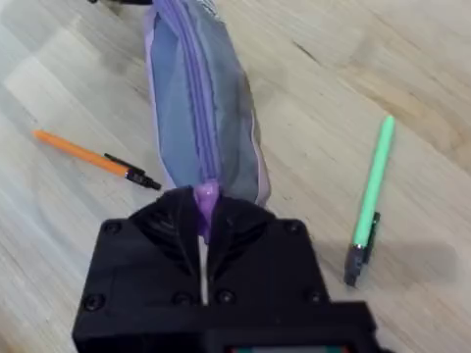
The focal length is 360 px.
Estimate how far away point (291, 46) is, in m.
0.338
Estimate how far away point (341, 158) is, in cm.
31.3
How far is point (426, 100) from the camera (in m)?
0.308
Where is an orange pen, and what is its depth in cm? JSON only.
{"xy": [111, 163], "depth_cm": 34.4}
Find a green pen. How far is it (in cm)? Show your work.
Pixel: (357, 258)
Opposite edges: (350, 285), (394, 121)
Apparent size = sqrt((394 - 350)**2 + (285 - 121)**2) = 170 px
True size ~ 14.3 cm
Depth = focal length * true size / apparent size = 360 * 14.3 / 170 = 30.3 cm
